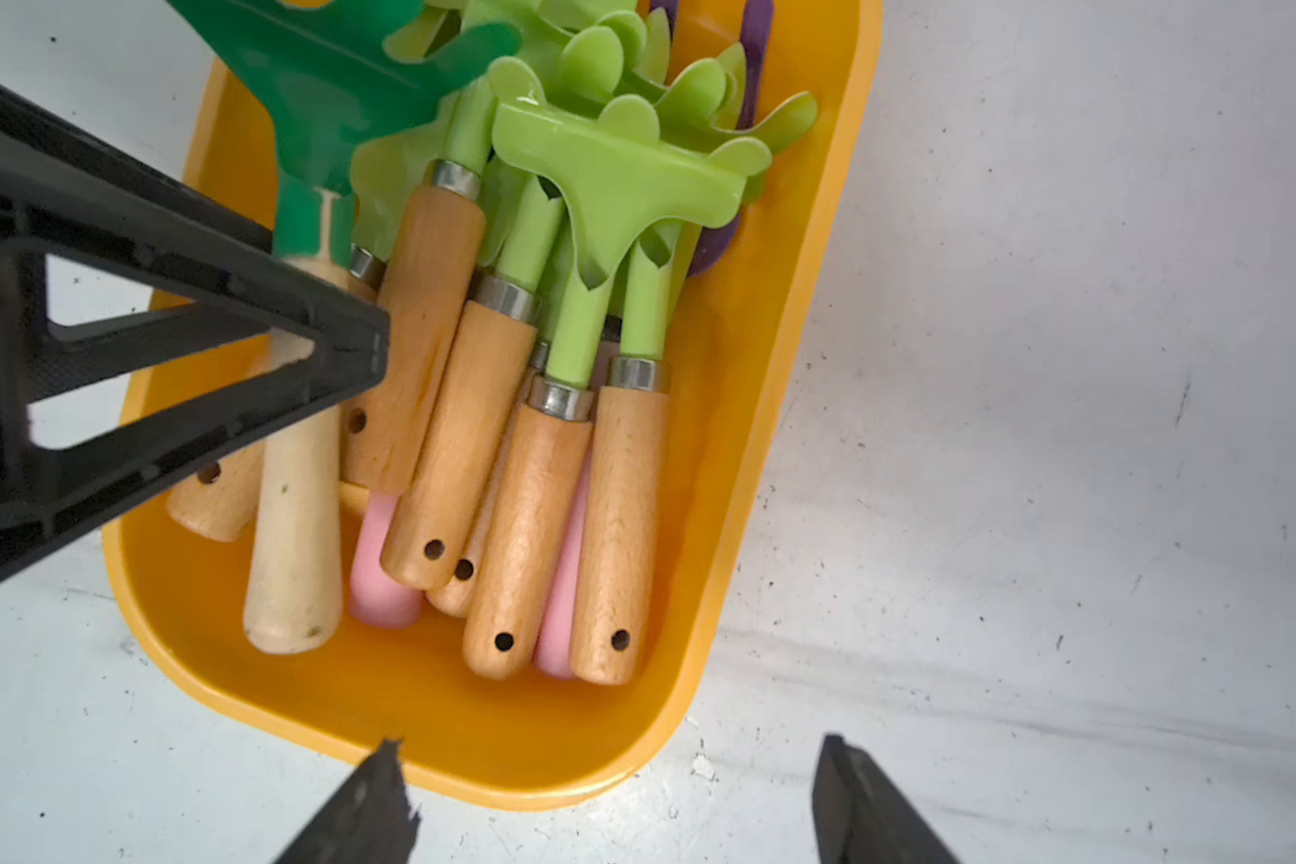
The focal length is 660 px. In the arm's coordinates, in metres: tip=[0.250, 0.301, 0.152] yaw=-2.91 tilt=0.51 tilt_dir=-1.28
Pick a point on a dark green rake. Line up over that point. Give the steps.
Dark green rake: pixel (311, 77)
Where the gripper would land: (635, 613)
Offset right in the image ≈ -0.079 m
Offset up in the image ≈ 0.127 m
Image right, in the arm's axes = (cos(yaw), sin(yaw)) = (cos(-2.91), sin(-2.91)) = (-0.973, -0.230)
Image up, in the arm's axes = (-sin(yaw), cos(yaw)) = (0.230, -0.973)
Move = offset right · image right + offset up · image up = -0.079 · (-0.973, -0.230) + 0.127 · (0.230, -0.973) = (0.106, -0.105) m
New position = tip + move = (0.250, 0.301) + (0.106, -0.105) = (0.356, 0.196) m
Length of the move = √(0.106² + (-0.105)²) = 0.149 m
Lined up before the move (within 0.02 m)? 0.149 ≥ 0.02, so no
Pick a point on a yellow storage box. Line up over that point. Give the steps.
Yellow storage box: pixel (826, 127)
Where the gripper would land: (635, 613)
Offset right in the image ≈ 0.049 m
Offset up in the image ≈ 0.122 m
Image right, in the arm's axes = (cos(yaw), sin(yaw)) = (cos(-2.91), sin(-2.91)) = (-0.973, -0.230)
Image up, in the arm's axes = (-sin(yaw), cos(yaw)) = (0.230, -0.973)
Move = offset right · image right + offset up · image up = 0.049 · (-0.973, -0.230) + 0.122 · (0.230, -0.973) = (-0.020, -0.130) m
New position = tip + move = (0.250, 0.301) + (-0.020, -0.130) = (0.230, 0.171) m
Length of the move = √((-0.020)² + (-0.130)²) = 0.132 m
Lined up before the move (within 0.02 m)? 0.132 ≥ 0.02, so no
